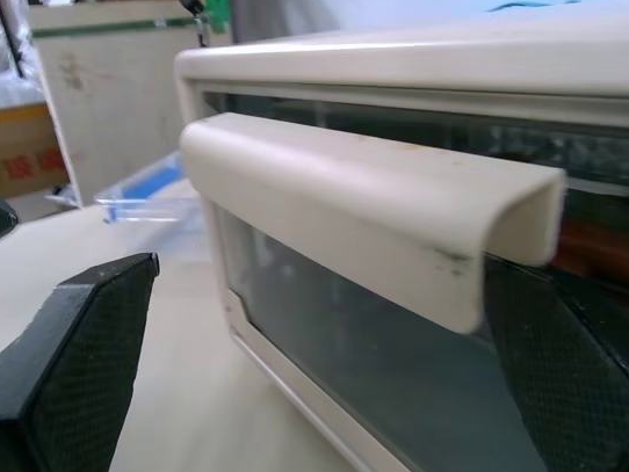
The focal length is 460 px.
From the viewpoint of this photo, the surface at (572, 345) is 0.070 m away.
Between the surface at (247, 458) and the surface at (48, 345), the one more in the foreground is the surface at (48, 345).
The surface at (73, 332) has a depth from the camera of 0.064 m.
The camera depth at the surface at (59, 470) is 0.060 m.
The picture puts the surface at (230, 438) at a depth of 0.268 m.
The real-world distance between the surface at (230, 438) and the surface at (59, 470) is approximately 0.227 m.
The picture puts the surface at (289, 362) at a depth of 0.231 m.
